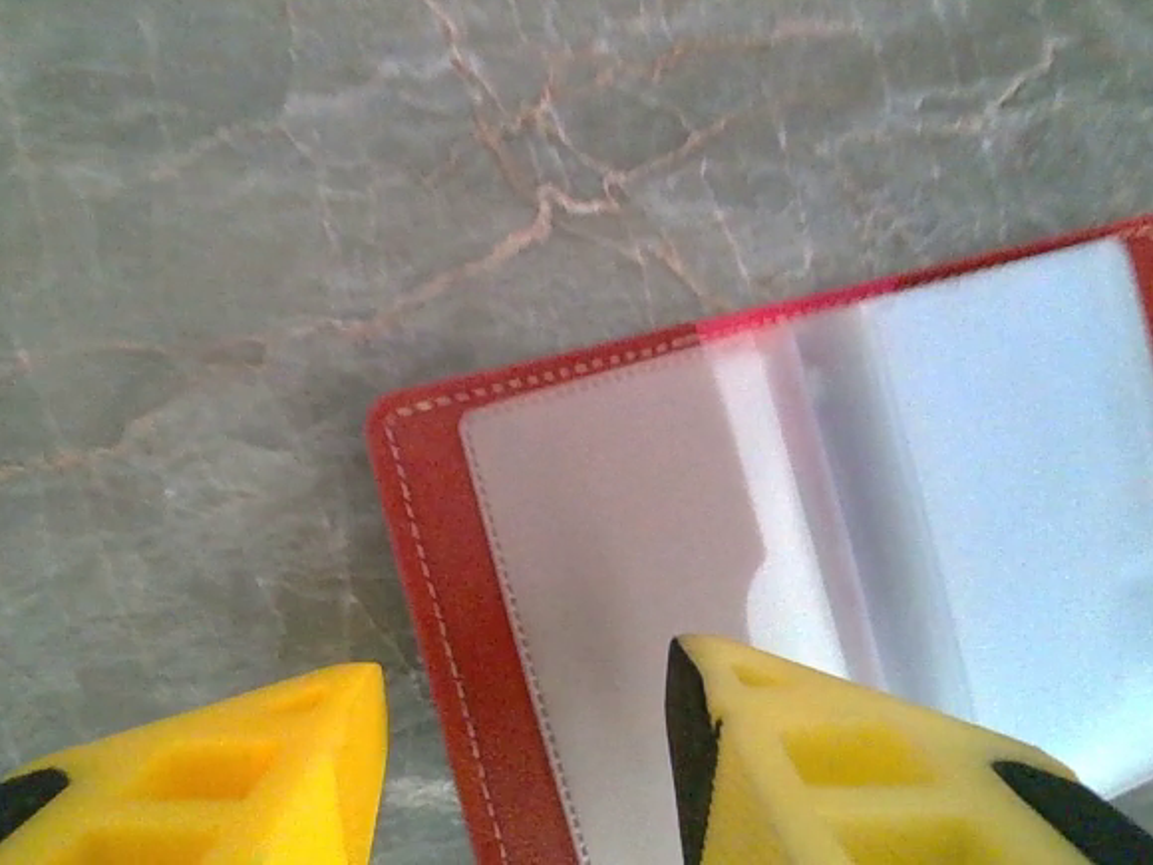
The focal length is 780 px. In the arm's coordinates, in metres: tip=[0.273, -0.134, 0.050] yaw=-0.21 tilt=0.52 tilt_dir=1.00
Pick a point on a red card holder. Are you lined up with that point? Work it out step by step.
Red card holder: pixel (499, 740)
Going straight down, the gripper lands at: (485, 612)
Offset right in the picture: about 0.002 m
Offset up in the picture: about -0.021 m
Picture right, in the arm's axes = (cos(yaw), sin(yaw)) = (cos(-0.21), sin(-0.21)) = (0.978, -0.208)
Picture up, in the arm's axes = (-sin(yaw), cos(yaw)) = (0.208, 0.978)
Move = offset right * picture right + offset up * picture up = 0.002 * (0.978, -0.208) + (-0.021) * (0.208, 0.978) = (-0.002, -0.021) m
New position = tip + move = (0.273, -0.134) + (-0.002, -0.021) = (0.271, -0.155) m
Distance to move = sqrt((-0.002)^2 + (-0.021)^2) = 0.021 m
Lined up (within 0.02 m)? 0.021 >= 0.02, so no
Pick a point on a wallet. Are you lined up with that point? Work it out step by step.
Wallet: pixel (889, 482)
Going straight down, the gripper lands at: (485, 612)
Offset right in the picture: about 0.073 m
Offset up in the picture: about 0.020 m
Picture right, in the arm's axes = (cos(yaw), sin(yaw)) = (cos(-0.21), sin(-0.21)) = (0.978, -0.208)
Picture up, in the arm's axes = (-sin(yaw), cos(yaw)) = (0.208, 0.978)
Move = offset right * picture right + offset up * picture up = 0.073 * (0.978, -0.208) + 0.020 * (0.208, 0.978) = (0.076, 0.004) m
New position = tip + move = (0.273, -0.134) + (0.076, 0.004) = (0.349, -0.130) m
Distance to move = sqrt(0.076^2 + 0.004^2) = 0.076 m
Lined up (within 0.02 m)? 0.076 >= 0.02, so no
